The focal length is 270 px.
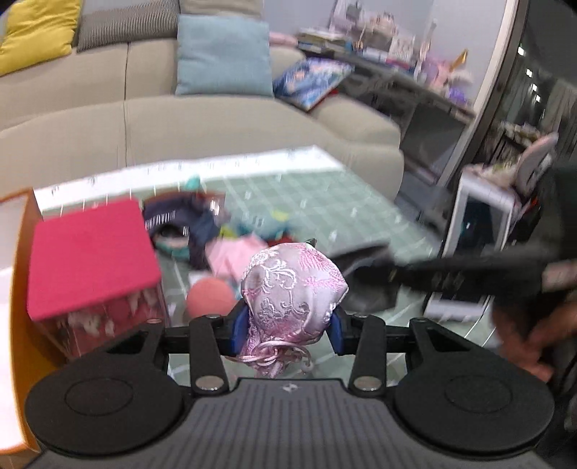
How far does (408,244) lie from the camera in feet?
1.62

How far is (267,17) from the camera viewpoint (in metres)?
1.11

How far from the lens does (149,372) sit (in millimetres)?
59

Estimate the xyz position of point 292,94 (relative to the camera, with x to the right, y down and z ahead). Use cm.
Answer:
(1.5, -64.1, 105.4)

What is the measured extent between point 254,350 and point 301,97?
1.12m

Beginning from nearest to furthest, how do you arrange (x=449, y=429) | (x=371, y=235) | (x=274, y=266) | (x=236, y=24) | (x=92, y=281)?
(x=449, y=429) → (x=274, y=266) → (x=92, y=281) → (x=371, y=235) → (x=236, y=24)

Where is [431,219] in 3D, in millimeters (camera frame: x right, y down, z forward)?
(786, -121, 1338)

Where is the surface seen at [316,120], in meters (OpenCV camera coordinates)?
(0.116, -0.505, 1.047)

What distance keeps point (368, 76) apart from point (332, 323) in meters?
1.51

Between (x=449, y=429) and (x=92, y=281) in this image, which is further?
(x=92, y=281)

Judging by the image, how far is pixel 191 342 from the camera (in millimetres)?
80

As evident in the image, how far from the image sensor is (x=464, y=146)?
1689 millimetres

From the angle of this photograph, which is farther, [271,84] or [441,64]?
[441,64]

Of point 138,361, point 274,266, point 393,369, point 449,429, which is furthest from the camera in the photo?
point 393,369

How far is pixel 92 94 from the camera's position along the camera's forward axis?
76.8 cm

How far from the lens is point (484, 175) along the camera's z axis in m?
1.05

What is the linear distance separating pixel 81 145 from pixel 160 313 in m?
0.62

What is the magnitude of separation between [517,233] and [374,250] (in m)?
1.43

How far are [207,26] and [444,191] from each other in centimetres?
202.4

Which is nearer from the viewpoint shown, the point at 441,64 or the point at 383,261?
the point at 383,261

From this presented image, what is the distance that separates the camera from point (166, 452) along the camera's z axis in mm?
35

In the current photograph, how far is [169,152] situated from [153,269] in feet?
1.64

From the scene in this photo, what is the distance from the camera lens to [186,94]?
2.939 ft
